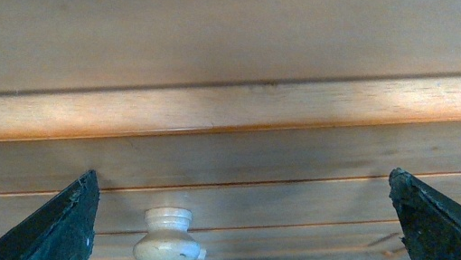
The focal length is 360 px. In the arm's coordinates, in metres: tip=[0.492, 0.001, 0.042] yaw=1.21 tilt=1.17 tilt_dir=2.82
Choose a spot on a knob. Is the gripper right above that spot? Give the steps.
Knob: at (165, 239)
Spot straight below the gripper: (237, 178)
Gap right in the picture ≈ -0.024 m
Gap up in the picture ≈ -0.010 m
Picture right, in the arm's axes = (cos(yaw), sin(yaw)) = (cos(1.21), sin(1.21)) = (0.353, 0.936)
Picture up, in the arm's axes = (-sin(yaw), cos(yaw)) = (-0.936, 0.353)
Move = gap right × picture right + gap up × picture up = -0.024 × (0.353, 0.936) + (-0.010) × (-0.936, 0.353) = (0.001, -0.026) m
Goal = tip + move = (0.492, 0.001) + (0.001, -0.026) = (0.493, -0.025) m
Length of the move = √(0.001² + (-0.026)²) = 0.026 m
Lined up (within 0.02 m)? 0.026 ≥ 0.02, so no
